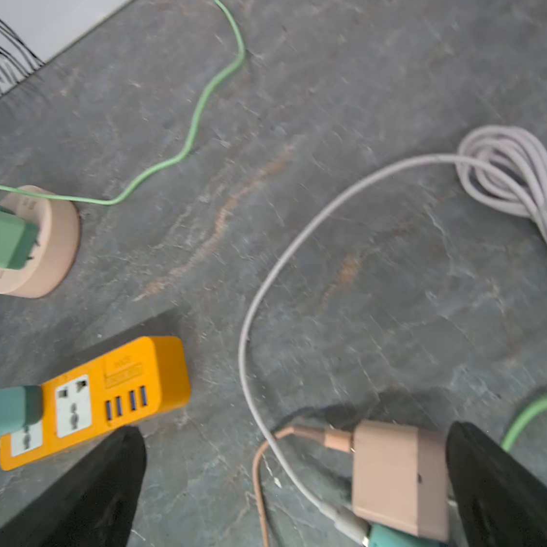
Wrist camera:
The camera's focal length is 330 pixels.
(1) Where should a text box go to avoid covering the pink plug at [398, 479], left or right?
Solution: Left.
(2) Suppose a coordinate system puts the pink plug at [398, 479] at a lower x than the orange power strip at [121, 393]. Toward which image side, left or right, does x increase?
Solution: Left.
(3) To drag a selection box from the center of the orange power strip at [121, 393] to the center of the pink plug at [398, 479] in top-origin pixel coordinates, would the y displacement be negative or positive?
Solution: Positive.
